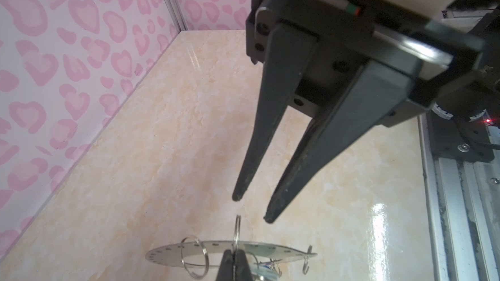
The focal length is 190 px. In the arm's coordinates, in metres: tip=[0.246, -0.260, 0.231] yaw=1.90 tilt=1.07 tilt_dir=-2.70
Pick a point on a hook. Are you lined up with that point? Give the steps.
Hook: pixel (305, 268)
Where the gripper would land if lowered straight down: (265, 277)
Gap right in the picture ≈ 0.057 m
Gap up in the picture ≈ 0.010 m
Picture right, in the arm's axes = (cos(yaw), sin(yaw)) = (cos(1.90), sin(1.90)) = (-0.323, 0.946)
Picture up, in the arm's axes = (-sin(yaw), cos(yaw)) = (-0.946, -0.323)
Move = gap right × picture right + gap up × picture up = 0.057 × (-0.323, 0.946) + 0.010 × (-0.946, -0.323) = (-0.028, 0.051) m
New position = tip + move = (0.246, -0.260) + (-0.028, 0.051) = (0.218, -0.209) m
Length of the move = √((-0.028)² + 0.051²) = 0.058 m
Lined up (within 0.02 m)? 0.058 ≥ 0.02, so no
